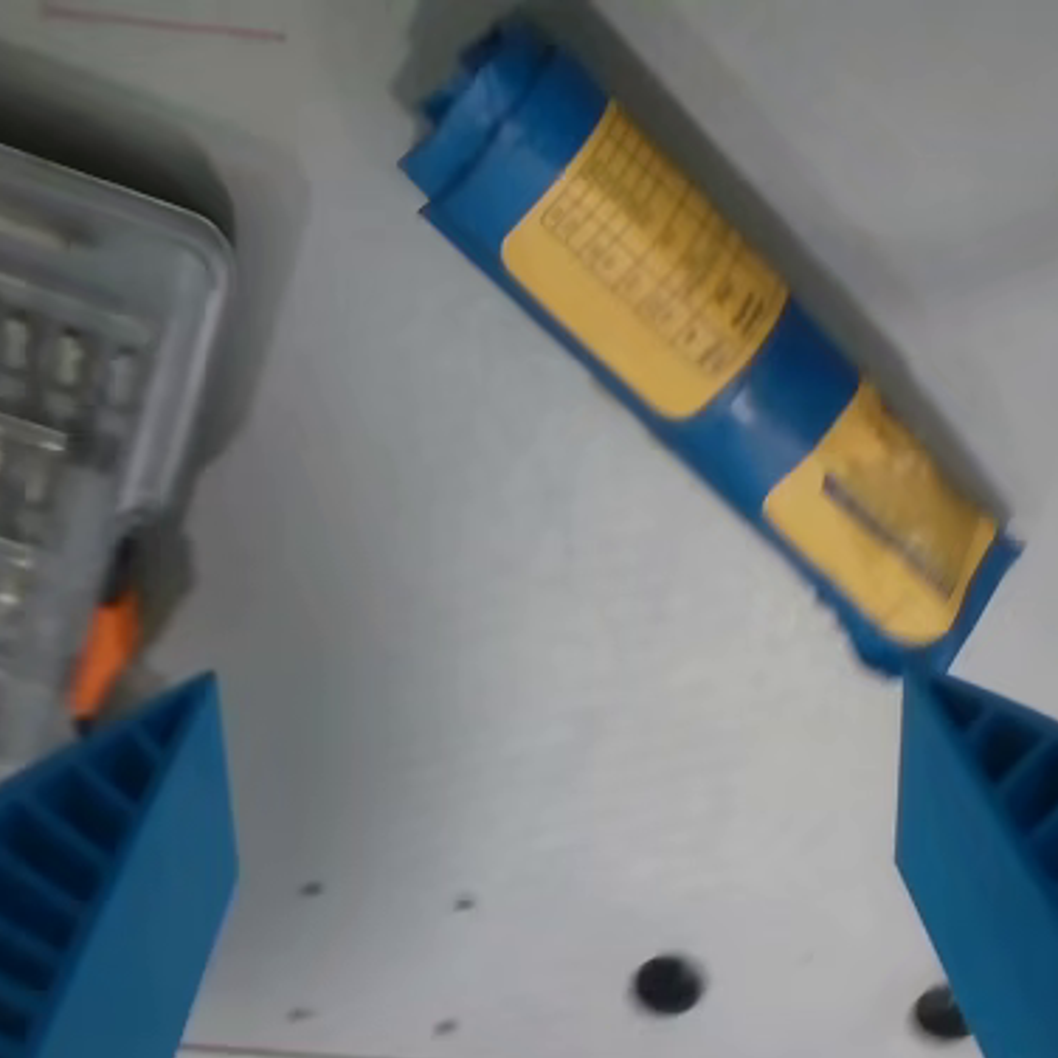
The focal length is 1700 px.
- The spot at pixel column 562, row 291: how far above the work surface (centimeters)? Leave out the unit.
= 2.5
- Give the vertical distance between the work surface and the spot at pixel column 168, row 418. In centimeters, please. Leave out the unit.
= 1.7
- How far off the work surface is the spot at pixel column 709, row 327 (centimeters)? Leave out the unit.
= 2.9
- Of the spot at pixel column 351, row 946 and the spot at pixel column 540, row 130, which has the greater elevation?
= spot at pixel column 540, row 130
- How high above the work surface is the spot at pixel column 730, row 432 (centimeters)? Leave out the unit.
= 2.7
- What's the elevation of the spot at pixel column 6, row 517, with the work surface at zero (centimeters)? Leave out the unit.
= 2.0
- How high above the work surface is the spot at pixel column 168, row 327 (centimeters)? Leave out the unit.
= 1.9
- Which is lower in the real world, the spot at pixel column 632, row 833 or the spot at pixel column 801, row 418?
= spot at pixel column 632, row 833
